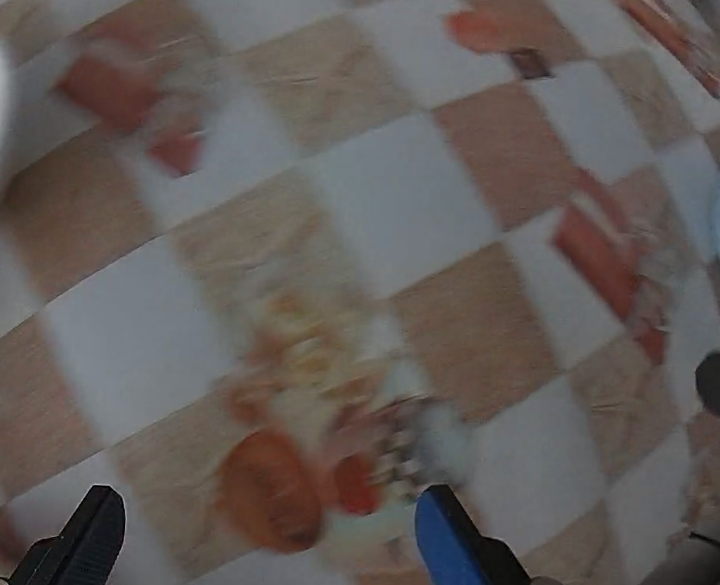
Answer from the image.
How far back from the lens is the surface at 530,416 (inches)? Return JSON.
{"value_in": 9.0}

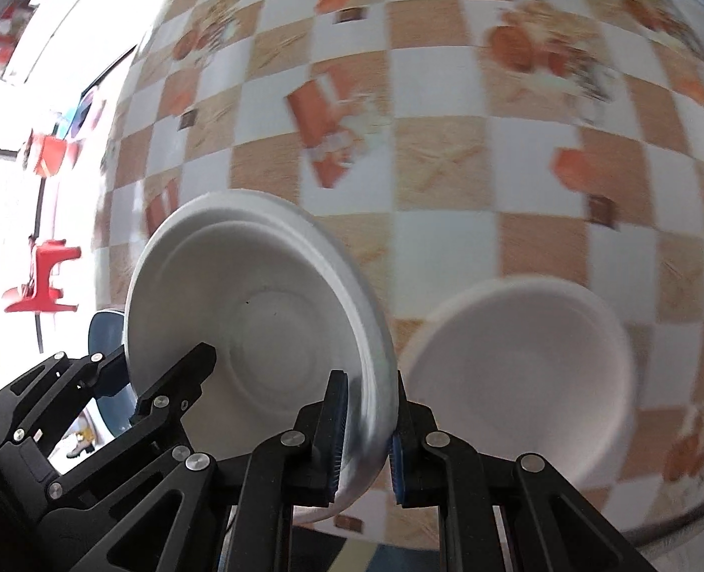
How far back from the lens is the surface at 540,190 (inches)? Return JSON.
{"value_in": 6.8}

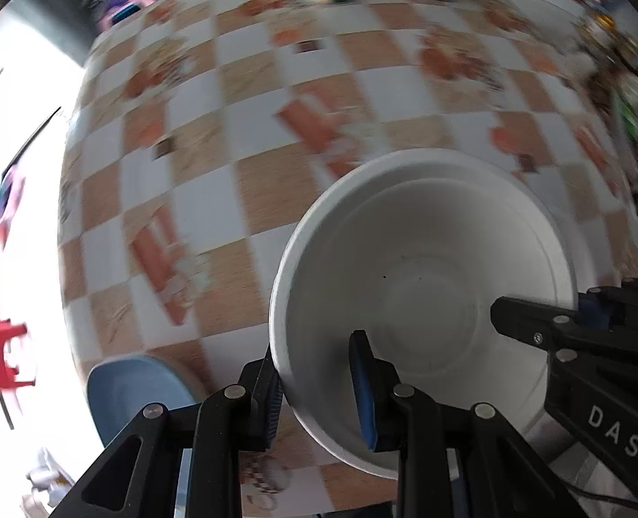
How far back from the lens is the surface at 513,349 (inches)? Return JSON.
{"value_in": 4.7}

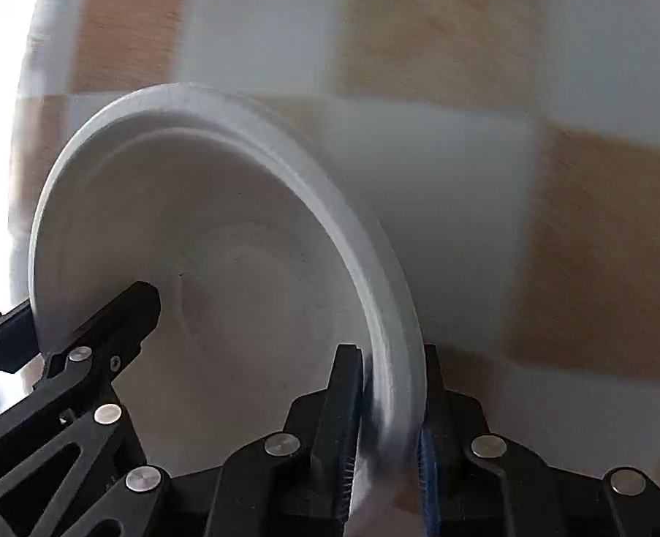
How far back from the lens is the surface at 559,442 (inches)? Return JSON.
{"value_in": 4.5}

